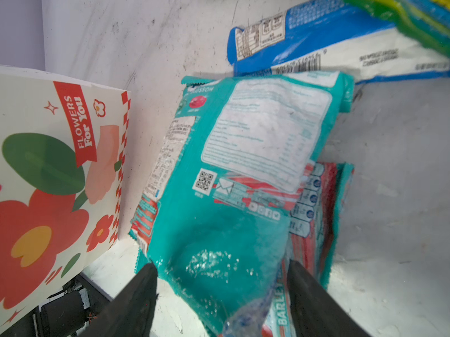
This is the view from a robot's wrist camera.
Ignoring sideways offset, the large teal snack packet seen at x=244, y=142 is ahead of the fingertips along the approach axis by 3.5 cm.
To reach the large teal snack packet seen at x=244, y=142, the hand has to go right.
